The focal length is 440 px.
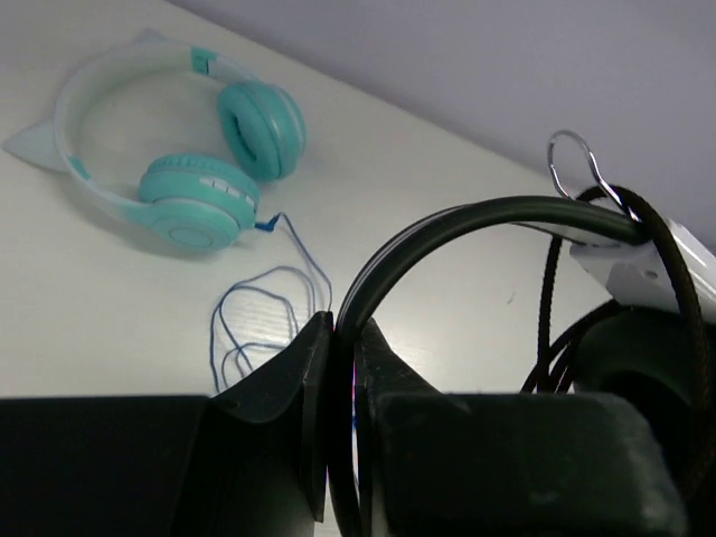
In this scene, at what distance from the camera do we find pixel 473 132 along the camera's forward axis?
540 mm

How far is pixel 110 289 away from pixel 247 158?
157mm

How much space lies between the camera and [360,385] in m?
0.086

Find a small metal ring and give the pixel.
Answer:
(574, 162)

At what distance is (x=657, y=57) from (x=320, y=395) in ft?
1.593

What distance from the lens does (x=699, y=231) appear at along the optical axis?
2.212 ft

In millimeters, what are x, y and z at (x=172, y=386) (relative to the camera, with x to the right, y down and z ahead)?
(-147, 87, 340)

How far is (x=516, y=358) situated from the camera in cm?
48.7

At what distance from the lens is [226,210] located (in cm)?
32.6

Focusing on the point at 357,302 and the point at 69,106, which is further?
the point at 69,106

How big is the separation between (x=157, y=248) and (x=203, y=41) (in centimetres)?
22.2

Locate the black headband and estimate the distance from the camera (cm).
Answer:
[469,219], 12.4 cm

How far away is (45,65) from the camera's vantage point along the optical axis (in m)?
0.363

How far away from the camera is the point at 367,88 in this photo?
1.634 feet

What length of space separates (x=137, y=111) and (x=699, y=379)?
1.413 feet

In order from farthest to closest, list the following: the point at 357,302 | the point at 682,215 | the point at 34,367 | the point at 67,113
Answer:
1. the point at 682,215
2. the point at 67,113
3. the point at 34,367
4. the point at 357,302

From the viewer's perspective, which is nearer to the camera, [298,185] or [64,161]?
[64,161]

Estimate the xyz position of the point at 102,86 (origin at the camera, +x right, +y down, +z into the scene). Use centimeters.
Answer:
(-22.4, -16.3, 37.4)

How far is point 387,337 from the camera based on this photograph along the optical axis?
1.407 ft
